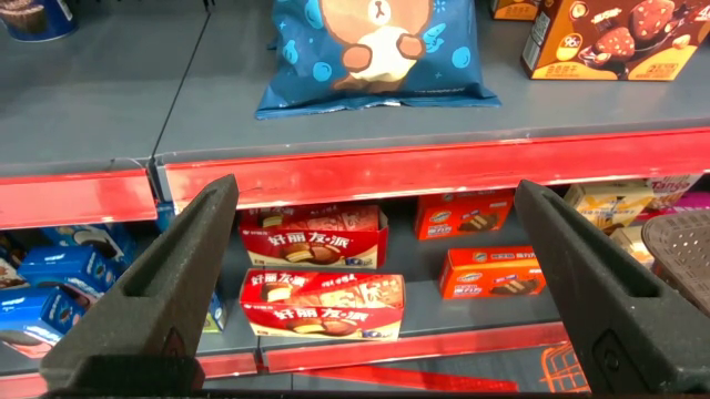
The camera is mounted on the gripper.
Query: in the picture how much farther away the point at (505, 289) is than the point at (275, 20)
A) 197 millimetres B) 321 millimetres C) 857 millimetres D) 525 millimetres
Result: B
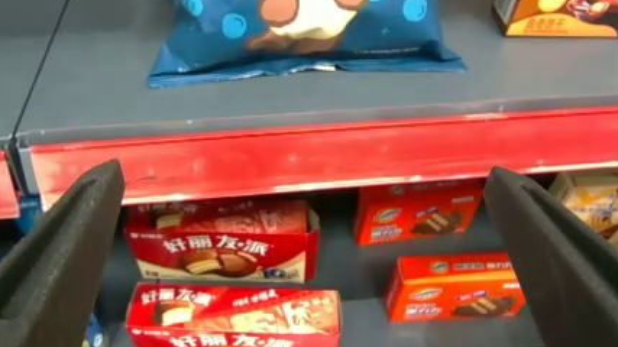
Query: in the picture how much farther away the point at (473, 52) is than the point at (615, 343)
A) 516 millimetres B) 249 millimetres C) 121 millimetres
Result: B
